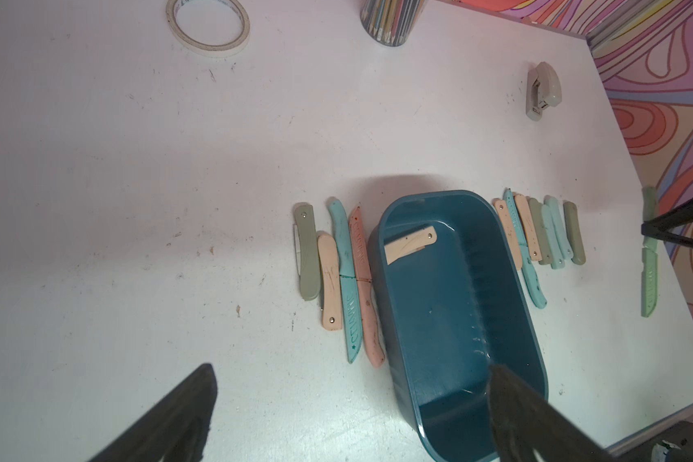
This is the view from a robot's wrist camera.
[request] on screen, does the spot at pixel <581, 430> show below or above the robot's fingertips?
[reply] In the camera image, the spot at pixel <581, 430> is below the robot's fingertips.
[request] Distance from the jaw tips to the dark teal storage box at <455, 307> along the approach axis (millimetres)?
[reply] Approx. 199 millimetres.
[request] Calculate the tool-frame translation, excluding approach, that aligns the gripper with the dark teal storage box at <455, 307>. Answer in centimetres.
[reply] You'd move 13.6 centimetres right and 15.2 centimetres down.
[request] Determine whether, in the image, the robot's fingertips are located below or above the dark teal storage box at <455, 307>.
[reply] The robot's fingertips appear below the dark teal storage box at <455, 307> in the image.
